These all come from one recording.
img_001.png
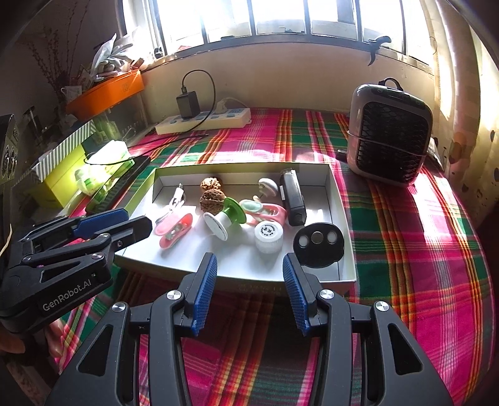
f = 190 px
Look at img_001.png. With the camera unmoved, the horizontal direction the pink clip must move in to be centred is right.
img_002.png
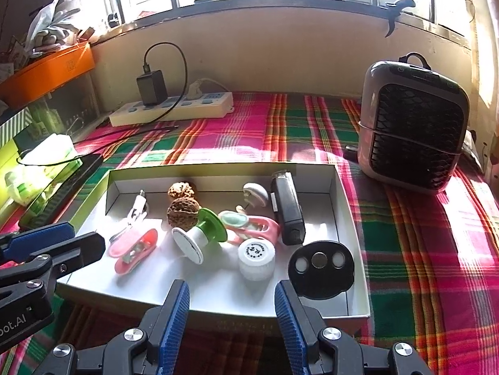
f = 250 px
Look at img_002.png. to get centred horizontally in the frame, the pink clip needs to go right.
